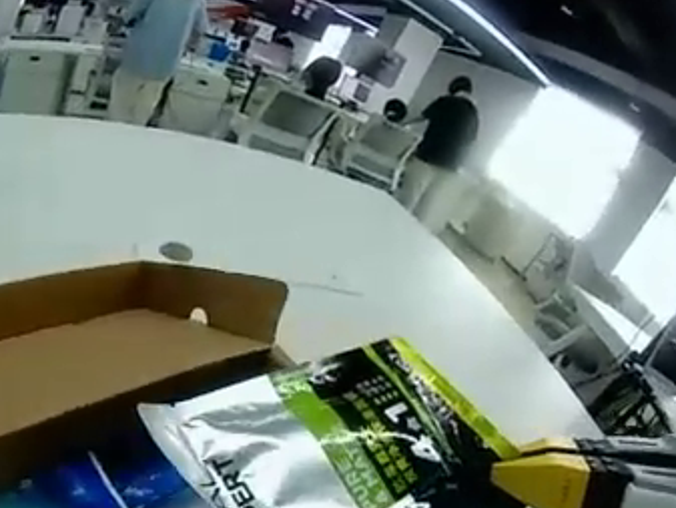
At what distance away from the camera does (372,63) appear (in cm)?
335.2

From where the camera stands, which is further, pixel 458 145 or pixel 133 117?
pixel 458 145

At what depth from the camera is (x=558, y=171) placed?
4.270 m

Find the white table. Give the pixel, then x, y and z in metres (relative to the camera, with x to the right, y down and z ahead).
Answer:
(37,197), at (-0.370, -0.100, 0.441)

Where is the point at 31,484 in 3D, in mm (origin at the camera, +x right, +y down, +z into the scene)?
(-135, 93, 128)

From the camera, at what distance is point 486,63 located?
5.066 metres

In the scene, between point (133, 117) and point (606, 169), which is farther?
point (606, 169)

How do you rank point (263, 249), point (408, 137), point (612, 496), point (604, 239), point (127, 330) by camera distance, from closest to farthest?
point (612, 496), point (127, 330), point (263, 249), point (408, 137), point (604, 239)

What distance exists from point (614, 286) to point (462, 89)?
2.304m

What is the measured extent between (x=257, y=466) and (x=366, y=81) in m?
3.717

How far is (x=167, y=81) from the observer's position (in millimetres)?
2371

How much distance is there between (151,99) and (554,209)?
3.961 metres

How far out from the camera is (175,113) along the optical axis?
2.642 m

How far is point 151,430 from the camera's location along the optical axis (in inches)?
4.62

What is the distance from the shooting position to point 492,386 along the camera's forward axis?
53.6 cm

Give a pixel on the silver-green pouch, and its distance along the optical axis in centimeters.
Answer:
[338, 468], 14.0 centimeters

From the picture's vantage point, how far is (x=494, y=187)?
14.239ft

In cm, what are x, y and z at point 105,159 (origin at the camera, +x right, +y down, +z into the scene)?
(-37.1, -18.1, 62.2)

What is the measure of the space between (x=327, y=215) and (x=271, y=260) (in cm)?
27.8
